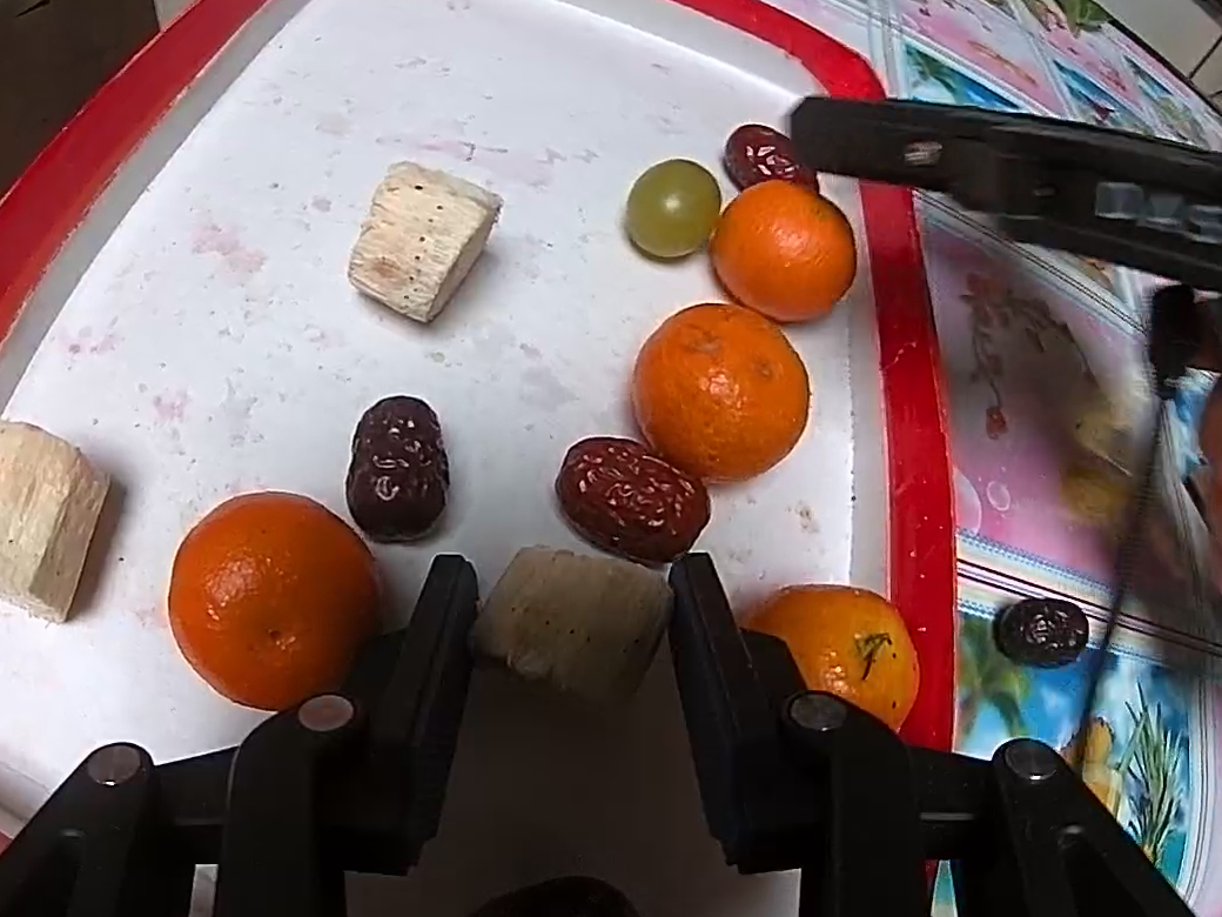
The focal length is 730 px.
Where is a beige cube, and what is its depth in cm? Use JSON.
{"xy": [572, 620], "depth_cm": 10.6}
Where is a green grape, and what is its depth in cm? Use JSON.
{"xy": [673, 206], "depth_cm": 17.1}
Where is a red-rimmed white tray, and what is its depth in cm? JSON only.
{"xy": [54, 181], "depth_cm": 12.6}
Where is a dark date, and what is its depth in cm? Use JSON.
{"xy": [1039, 633], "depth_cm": 15.0}
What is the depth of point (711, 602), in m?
0.103
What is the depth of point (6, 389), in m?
0.122
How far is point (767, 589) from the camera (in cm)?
14.8
